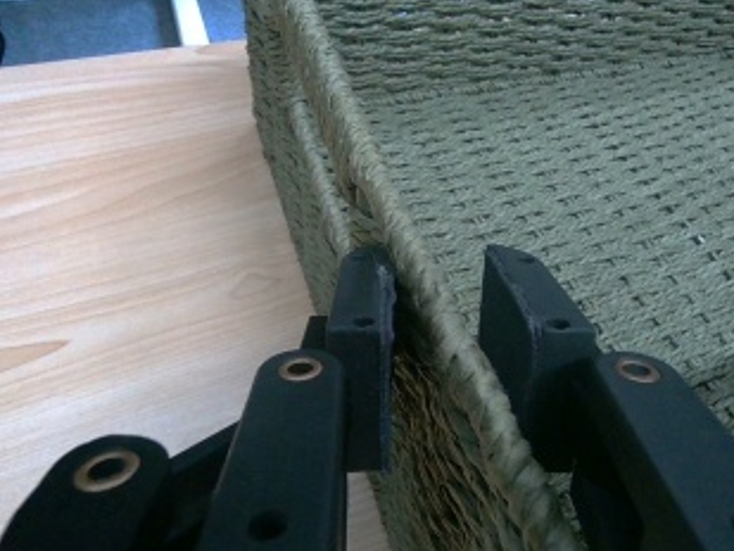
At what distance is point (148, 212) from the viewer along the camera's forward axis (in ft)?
0.792

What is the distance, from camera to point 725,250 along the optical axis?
0.781 ft

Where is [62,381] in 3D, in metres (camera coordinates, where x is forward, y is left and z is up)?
(0.191, 0.111, -0.039)

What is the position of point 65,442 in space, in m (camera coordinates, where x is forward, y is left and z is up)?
(0.177, 0.102, -0.057)

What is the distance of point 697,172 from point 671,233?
5.6cm

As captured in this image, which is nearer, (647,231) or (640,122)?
(647,231)

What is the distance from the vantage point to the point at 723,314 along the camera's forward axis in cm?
21.5

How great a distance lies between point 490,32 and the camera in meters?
0.282

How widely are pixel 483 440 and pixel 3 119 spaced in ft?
1.001

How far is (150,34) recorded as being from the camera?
4.649 feet

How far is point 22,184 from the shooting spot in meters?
0.248

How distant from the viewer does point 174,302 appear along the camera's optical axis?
213 millimetres

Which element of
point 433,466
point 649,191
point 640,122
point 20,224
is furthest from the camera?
point 640,122

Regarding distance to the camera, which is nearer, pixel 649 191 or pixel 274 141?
pixel 274 141

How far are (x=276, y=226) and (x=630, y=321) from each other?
160 millimetres

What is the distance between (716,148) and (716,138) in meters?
0.010

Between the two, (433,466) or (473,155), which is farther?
(473,155)

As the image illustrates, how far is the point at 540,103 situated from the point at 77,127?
0.838ft

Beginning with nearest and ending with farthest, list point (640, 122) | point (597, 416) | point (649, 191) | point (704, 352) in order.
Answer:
point (597, 416) < point (704, 352) < point (649, 191) < point (640, 122)

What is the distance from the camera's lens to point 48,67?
30.3cm

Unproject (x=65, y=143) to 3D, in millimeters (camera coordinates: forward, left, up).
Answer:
(266, 154, 67)

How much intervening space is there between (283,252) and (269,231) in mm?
15

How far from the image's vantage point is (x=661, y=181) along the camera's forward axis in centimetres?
26.5
